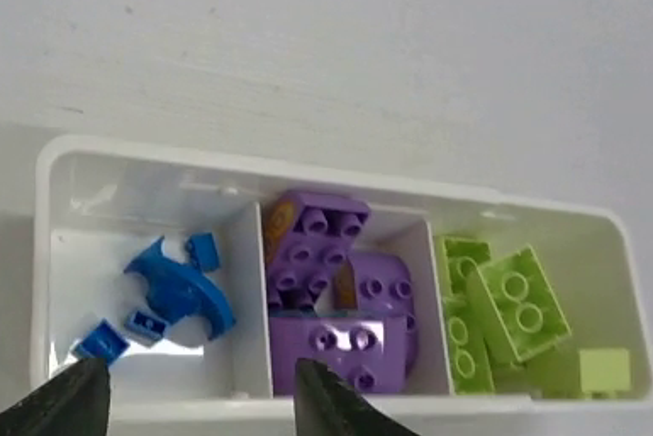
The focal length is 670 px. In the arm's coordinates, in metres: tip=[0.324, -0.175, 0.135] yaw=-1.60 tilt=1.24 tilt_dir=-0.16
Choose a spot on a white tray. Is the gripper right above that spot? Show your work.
White tray: at (368, 189)
Where the gripper would land: (138, 415)
Error right in the image ~ 0.091 m
Error up in the image ~ 0.097 m
Image right, in the arm's axes = (cos(yaw), sin(yaw)) = (cos(-1.60), sin(-1.60)) = (-0.029, -1.000)
Image up, in the arm's axes = (-sin(yaw), cos(yaw)) = (1.000, -0.029)
Move = error right * image right + error up * image up = 0.091 * (-0.029, -1.000) + 0.097 * (1.000, -0.029) = (0.094, -0.094) m
Target = tip + move = (0.324, -0.175) + (0.094, -0.094) = (0.418, -0.269) m
Distance to move = sqrt(0.094**2 + (-0.094)**2) = 0.133 m
Lined up (within 0.02 m)? 0.133 >= 0.02, so no
